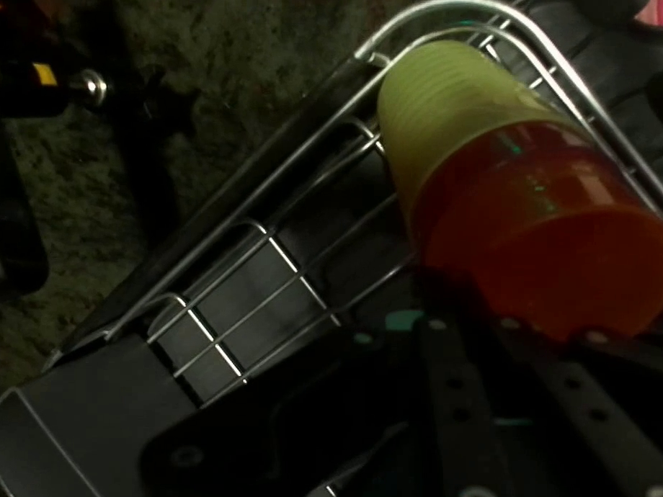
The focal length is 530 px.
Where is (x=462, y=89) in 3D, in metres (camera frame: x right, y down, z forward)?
(0.047, -0.057, 0.189)

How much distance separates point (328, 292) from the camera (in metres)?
0.332

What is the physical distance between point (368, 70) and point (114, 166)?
10.29 inches

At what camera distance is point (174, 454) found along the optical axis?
0.086m

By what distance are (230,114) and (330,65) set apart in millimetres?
82

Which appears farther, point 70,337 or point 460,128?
point 70,337

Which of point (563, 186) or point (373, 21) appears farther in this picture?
point (373, 21)

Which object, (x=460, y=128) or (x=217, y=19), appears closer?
(x=460, y=128)

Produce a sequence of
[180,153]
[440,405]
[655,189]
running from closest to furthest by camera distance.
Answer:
[440,405] → [655,189] → [180,153]

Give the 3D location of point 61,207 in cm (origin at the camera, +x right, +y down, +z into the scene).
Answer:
(-22.7, -3.4, 45.0)

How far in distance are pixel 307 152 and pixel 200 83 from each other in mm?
139

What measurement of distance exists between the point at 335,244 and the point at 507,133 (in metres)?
0.174

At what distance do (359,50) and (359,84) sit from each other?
39 millimetres

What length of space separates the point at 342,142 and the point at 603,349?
0.208m

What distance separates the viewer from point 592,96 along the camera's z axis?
188 millimetres

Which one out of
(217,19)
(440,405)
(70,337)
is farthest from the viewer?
(217,19)

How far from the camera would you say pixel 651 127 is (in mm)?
264

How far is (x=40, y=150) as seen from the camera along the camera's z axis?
0.442 meters

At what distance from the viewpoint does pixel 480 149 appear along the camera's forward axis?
159mm

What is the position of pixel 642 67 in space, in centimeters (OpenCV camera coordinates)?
(15.4, -9.0, 25.9)

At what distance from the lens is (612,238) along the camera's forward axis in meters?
0.138

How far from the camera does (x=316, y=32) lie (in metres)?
0.339

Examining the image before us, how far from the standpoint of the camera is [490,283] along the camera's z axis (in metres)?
0.147
